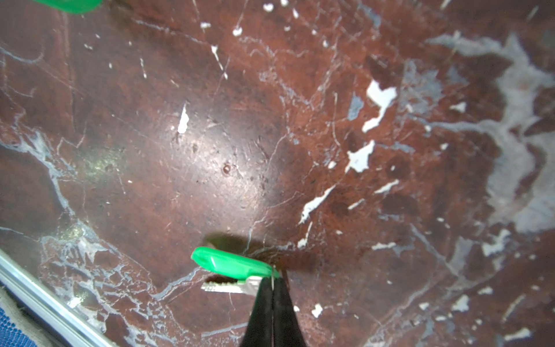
(1) Measured from the camera, is pixel (x=52, y=290) farther than the green-headed key @ (x=231, y=264)?
[A] Yes
[B] No
Solution: A
(2) Pixel (x=356, y=125) — depth?
[A] 4.9 cm
[B] 8.1 cm
Solution: B
(3) Between the green-headed key @ (x=231, y=264) and pixel (x=330, y=61), how far is it?
[A] 10.1 cm
[B] 20.4 cm
Solution: A
(4) Pixel (x=373, y=258) vs pixel (x=425, y=99): is the first one farther from the camera?
[A] No
[B] Yes
Solution: B
(5) From this vantage point, how far off is pixel (x=330, y=61)?
[A] 14.7 cm
[B] 7.7 cm
Solution: B
(6) Check: pixel (x=384, y=128) nearer than 20 cm to camera?
[A] Yes
[B] No
Solution: A
